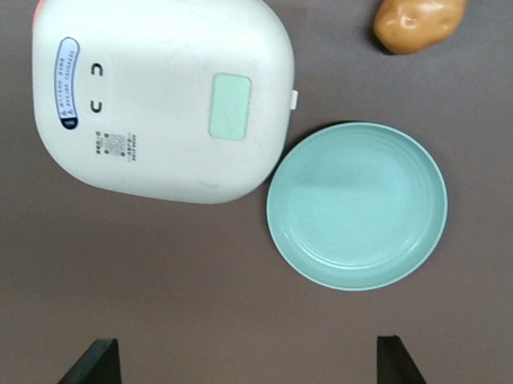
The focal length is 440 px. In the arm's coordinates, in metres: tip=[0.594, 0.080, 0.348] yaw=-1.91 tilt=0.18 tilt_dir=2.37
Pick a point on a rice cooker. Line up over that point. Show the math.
Rice cooker: pixel (162, 83)
Going straight down, the gripper lands at: (294, 147)
Gap right in the picture ≈ -0.082 m
Gap up in the picture ≈ 0.078 m
Picture right, in the arm's axes = (cos(yaw), sin(yaw)) = (cos(-1.91), sin(-1.91)) = (-0.333, -0.943)
Picture up, in the arm's axes = (-sin(yaw), cos(yaw)) = (0.943, -0.333)
Move = gap right · picture right + gap up · picture up = -0.082 · (-0.333, -0.943) + 0.078 · (0.943, -0.333) = (0.101, 0.051) m
New position = tip + move = (0.594, 0.080) + (0.101, 0.051) = (0.695, 0.131) m
Length of the move = √(0.101² + 0.051²) = 0.113 m
Lined up to begin with (within 0.02 m)? 0.113 ≥ 0.02, so no
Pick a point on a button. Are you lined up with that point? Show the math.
Button: pixel (230, 105)
Going straight down, the gripper lands at: (294, 147)
Gap right in the picture ≈ -0.036 m
Gap up in the picture ≈ 0.064 m
Picture right, in the arm's axes = (cos(yaw), sin(yaw)) = (cos(-1.91), sin(-1.91)) = (-0.333, -0.943)
Picture up, in the arm's axes = (-sin(yaw), cos(yaw)) = (0.943, -0.333)
Move = gap right · picture right + gap up · picture up = -0.036 · (-0.333, -0.943) + 0.064 · (0.943, -0.333) = (0.072, 0.013) m
New position = tip + move = (0.594, 0.080) + (0.072, 0.013) = (0.666, 0.093) m
Length of the move = √(0.072² + 0.013²) = 0.073 m
Lined up (within 0.02 m)? 0.073 ≥ 0.02, so no
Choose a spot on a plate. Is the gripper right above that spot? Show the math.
Plate: pixel (357, 203)
Going straight down, the gripper lands at: (294, 147)
Gap right in the picture ≈ 0.071 m
Gap up in the picture ≈ -0.069 m
Picture right, in the arm's axes = (cos(yaw), sin(yaw)) = (cos(-1.91), sin(-1.91)) = (-0.333, -0.943)
Picture up, in the arm's axes = (-sin(yaw), cos(yaw)) = (0.943, -0.333)
Move = gap right · picture right + gap up · picture up = 0.071 · (-0.333, -0.943) + (-0.069) · (0.943, -0.333) = (-0.089, -0.044) m
New position = tip + move = (0.594, 0.080) + (-0.089, -0.044) = (0.505, 0.036) m
Length of the move = √((-0.089)² + (-0.044)²) = 0.099 m
Lined up (within 0.02 m)? 0.099 ≥ 0.02, so no
